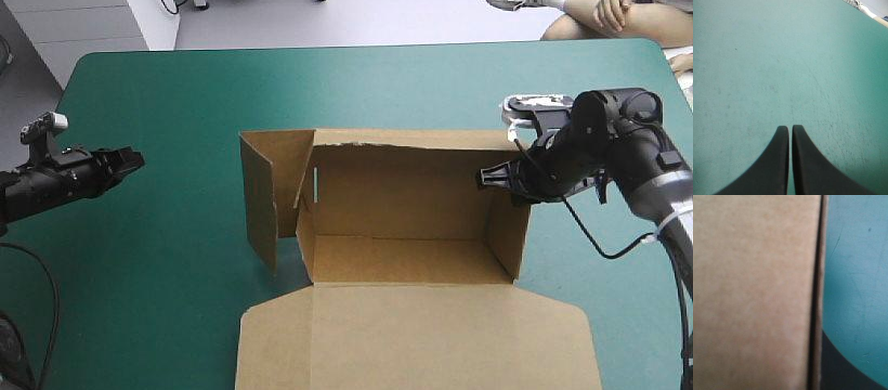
How far does the camera sit from point column 831, row 244? I need it in cm.
24.0
From where this photo was taken, how far away is point column 867, row 268? I need it in cm.
23.6
Compute the depth of point column 864, row 315 in camera coordinates. I need it in cm.
24.5
What is the distance between point column 867, row 268 and point column 831, row 244, measured point to point? I need it in cm.
5.2
Find the distance between point column 850, row 267 and the camera. I need it in cm.
23.9
Give the depth of point column 839, row 261 relative to the camera. I need it in cm.
24.1
Point column 864, row 315 and point column 850, row 267: distance? I need it in cm.
6.2
